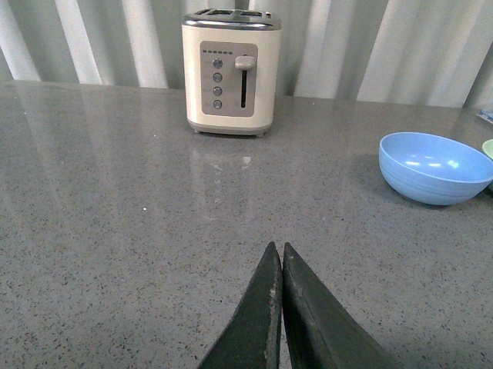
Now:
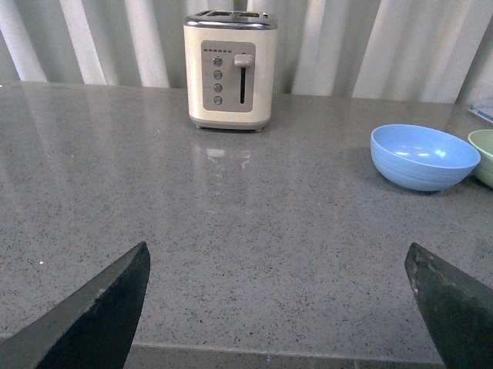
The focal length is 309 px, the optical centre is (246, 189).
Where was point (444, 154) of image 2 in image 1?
[457, 164]
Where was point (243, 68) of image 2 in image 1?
[244, 71]
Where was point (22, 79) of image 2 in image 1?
[15, 78]
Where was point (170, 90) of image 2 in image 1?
[168, 91]
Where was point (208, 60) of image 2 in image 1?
[207, 62]
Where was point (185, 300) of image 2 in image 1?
[178, 332]
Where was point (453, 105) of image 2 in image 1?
[461, 110]
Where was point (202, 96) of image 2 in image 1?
[201, 100]
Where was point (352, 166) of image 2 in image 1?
[358, 176]
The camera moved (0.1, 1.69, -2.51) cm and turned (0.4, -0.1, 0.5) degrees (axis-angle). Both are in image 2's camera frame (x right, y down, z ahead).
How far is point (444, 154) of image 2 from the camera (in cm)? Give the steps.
Match in image 1: (457, 164)
Lens distortion: small
Corrected for the turn = (457, 164) rotated by (-0.4, 0.1, -0.5) degrees = (457, 164)
Shift in x = 457 - 444 = 13 px
Pixels from centre = 457 - 246 = 211 px
Depth = (focal length × move right - pixels from centre × move ahead) / shift = (309 × 0.1 - 211 × (-2.51)) / 13 = (30.9 - (-529.61)) / 13 = 560.51 / 13 = 43.1 cm
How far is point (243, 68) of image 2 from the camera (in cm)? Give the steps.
Match in image 1: (244, 71)
Lens distortion: small
Corrected for the turn = (244, 71) rotated by (-0.4, 0.1, -0.5) degrees = (244, 73)
Shift in y = 73 - 68 = 5 px, too small to triangulate
Depth ≈ 47.8 cm
